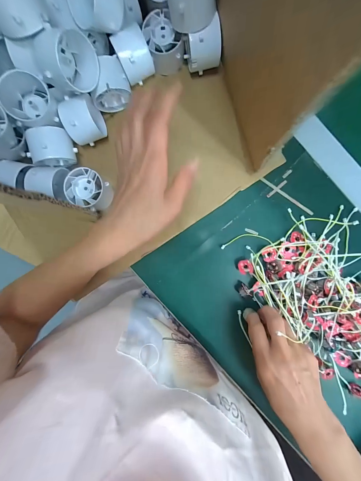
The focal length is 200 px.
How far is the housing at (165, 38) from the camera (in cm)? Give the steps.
Opposite edges: (154, 10), (175, 73)
Real span: about 8.3 cm
Span in pixels = sqrt((175 - 154)^2 + (73 - 10)^2) = 66 px
Distance from the camera = focal length * real span / span in pixels = 200 * 8.3 / 66 = 25.2 cm
